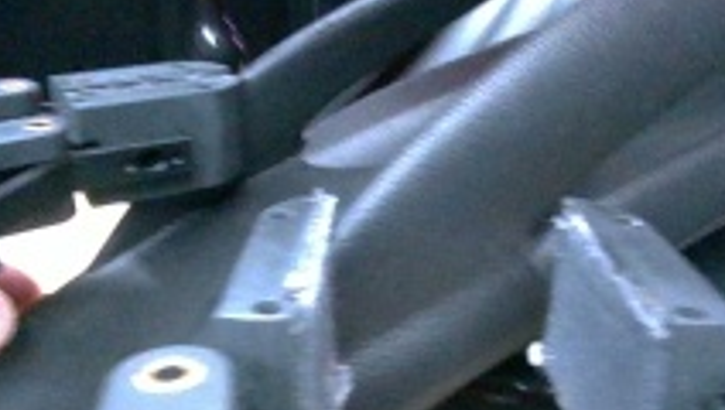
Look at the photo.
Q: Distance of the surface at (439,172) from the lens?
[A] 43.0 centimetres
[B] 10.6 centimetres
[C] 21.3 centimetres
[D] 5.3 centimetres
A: [B]
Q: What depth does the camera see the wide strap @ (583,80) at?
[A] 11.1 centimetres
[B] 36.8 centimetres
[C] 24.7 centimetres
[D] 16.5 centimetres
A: [A]
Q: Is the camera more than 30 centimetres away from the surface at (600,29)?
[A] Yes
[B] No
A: [B]
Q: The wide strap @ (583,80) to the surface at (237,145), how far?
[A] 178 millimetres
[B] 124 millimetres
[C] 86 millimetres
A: [C]
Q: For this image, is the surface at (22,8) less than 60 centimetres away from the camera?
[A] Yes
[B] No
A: [B]
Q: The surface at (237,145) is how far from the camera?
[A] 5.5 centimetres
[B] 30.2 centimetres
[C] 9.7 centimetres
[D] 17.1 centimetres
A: [D]
